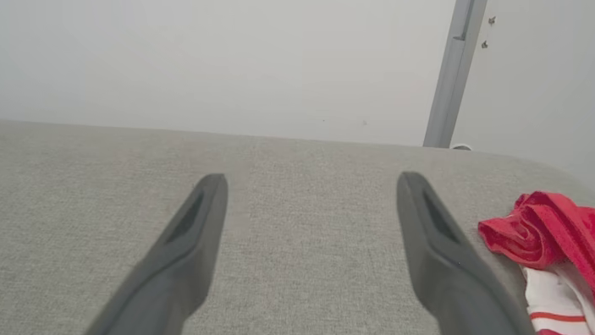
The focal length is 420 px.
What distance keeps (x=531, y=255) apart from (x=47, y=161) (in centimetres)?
40.5

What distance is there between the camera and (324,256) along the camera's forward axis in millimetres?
305

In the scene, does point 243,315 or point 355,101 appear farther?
point 355,101

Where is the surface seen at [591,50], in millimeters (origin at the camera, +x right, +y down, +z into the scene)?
(501, -198, 679)

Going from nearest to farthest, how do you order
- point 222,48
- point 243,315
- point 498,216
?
point 243,315
point 498,216
point 222,48

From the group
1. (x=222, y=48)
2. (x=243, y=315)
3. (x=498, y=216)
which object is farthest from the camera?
(x=222, y=48)

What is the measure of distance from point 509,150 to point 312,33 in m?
0.438

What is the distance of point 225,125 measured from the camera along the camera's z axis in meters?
0.652

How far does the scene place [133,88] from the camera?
618 millimetres

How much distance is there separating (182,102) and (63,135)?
8.63 inches

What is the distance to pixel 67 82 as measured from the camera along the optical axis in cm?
60.8

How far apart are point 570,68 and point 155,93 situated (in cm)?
69.2

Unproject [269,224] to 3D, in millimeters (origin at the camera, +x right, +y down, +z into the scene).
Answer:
(-21, 43, 329)

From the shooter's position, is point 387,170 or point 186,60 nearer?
point 387,170

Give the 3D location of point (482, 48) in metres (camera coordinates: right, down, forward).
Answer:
(0.313, -0.199, 0.679)

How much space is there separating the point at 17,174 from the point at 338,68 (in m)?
0.427

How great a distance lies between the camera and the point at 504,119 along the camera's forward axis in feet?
2.422

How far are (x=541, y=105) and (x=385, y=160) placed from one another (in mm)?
456

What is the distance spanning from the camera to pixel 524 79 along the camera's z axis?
703mm

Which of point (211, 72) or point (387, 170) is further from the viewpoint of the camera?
point (211, 72)

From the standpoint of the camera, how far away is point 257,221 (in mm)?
331

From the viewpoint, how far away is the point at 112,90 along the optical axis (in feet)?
2.028

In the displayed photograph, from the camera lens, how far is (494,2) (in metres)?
0.644
